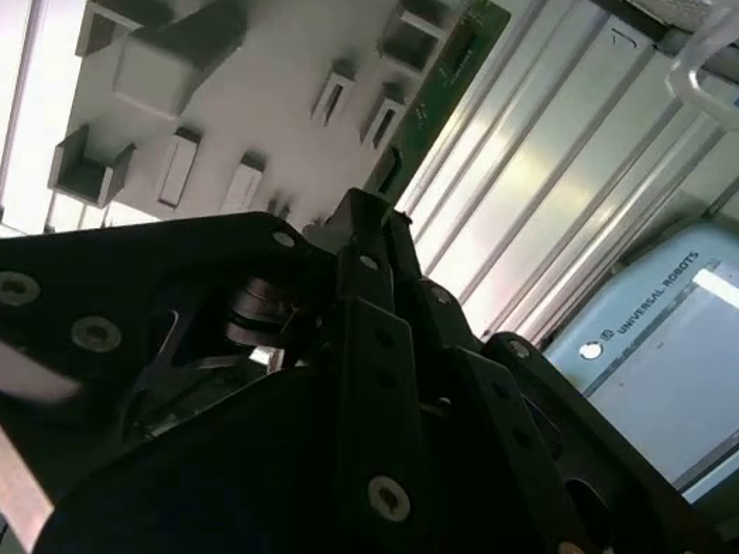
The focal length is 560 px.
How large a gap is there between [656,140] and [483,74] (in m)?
0.132

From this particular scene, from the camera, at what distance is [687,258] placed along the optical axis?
0.402 m

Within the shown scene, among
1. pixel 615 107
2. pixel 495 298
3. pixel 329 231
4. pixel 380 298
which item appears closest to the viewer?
pixel 380 298

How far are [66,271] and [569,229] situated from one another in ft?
1.309

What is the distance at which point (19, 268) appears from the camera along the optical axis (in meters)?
0.075

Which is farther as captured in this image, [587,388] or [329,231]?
[587,388]

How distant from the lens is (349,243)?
5.32 inches

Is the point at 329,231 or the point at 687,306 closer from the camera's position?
the point at 329,231

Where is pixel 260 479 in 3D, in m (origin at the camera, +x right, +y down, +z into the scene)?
(-0.013, 0.025, 0.068)

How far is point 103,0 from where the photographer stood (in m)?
0.300

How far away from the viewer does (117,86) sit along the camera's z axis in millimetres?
220

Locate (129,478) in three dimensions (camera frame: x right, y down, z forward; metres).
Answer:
(-0.026, 0.022, 0.060)

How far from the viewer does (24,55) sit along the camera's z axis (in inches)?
13.63

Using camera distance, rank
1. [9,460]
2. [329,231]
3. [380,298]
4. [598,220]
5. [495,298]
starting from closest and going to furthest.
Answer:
[9,460]
[380,298]
[329,231]
[598,220]
[495,298]

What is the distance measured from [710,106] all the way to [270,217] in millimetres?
213

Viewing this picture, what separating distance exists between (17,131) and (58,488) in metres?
0.398

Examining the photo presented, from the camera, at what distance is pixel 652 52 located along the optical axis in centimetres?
35.7

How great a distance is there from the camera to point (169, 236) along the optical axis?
9.8 centimetres

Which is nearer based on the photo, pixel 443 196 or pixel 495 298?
pixel 443 196

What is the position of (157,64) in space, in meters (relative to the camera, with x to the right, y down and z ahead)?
(-0.085, -0.085, 0.215)

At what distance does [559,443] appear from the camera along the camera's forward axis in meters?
0.110

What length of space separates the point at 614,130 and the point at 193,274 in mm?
364

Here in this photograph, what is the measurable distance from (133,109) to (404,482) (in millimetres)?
360
